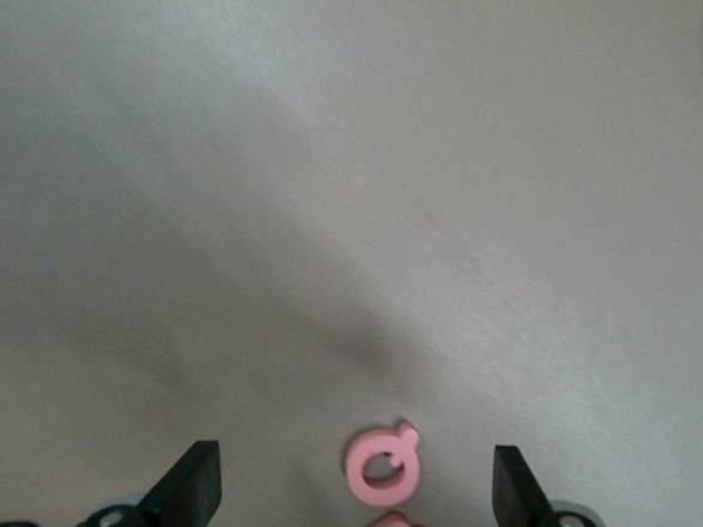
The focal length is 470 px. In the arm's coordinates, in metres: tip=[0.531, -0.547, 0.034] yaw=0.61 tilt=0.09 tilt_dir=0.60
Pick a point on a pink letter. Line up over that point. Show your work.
Pink letter: pixel (398, 443)
Going straight down, the gripper lands at: (355, 427)
Offset right in the picture ≈ 0.017 m
Offset up in the picture ≈ -0.005 m
Picture right, in the arm's axes = (cos(yaw), sin(yaw)) = (cos(0.61), sin(0.61)) = (0.820, 0.573)
Picture up, in the arm's axes = (-sin(yaw), cos(yaw)) = (-0.573, 0.820)
Move = offset right × picture right + offset up × picture up = 0.017 × (0.820, 0.573) + (-0.005) × (-0.573, 0.820) = (0.017, 0.006) m
Target = tip + move = (0.531, -0.547) + (0.017, 0.006) = (0.548, -0.541) m
Length of the move = √(0.017² + 0.006²) = 0.018 m
Lined up already (within 0.02 m)? 0.018 < 0.02, so yes
